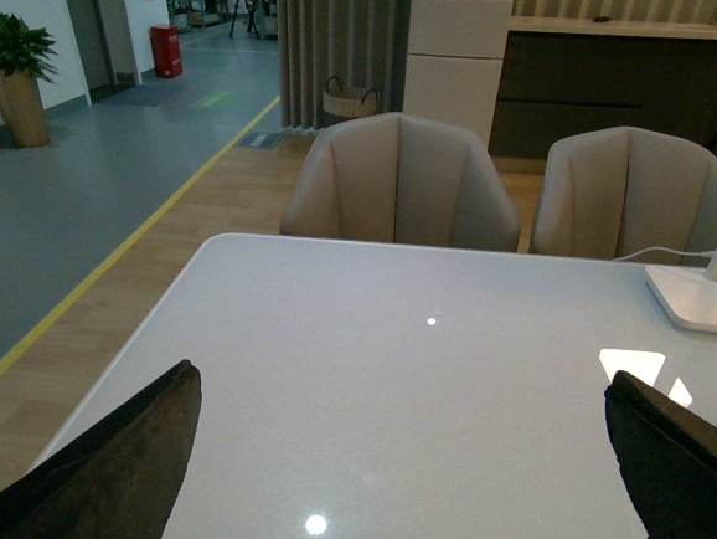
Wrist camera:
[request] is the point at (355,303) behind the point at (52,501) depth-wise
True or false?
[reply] true
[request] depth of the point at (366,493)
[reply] The z-distance from the camera to the point at (366,493) is 447 mm.
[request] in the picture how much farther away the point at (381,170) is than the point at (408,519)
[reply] The camera's distance to the point at (381,170) is greater than its distance to the point at (408,519) by 513 mm.
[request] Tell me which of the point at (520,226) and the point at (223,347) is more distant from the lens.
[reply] Ranking the point at (520,226) and the point at (223,347) by depth, the farther comes out as the point at (520,226).
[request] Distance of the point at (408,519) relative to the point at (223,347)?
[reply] The segment joining the point at (223,347) and the point at (408,519) has a length of 313 mm.
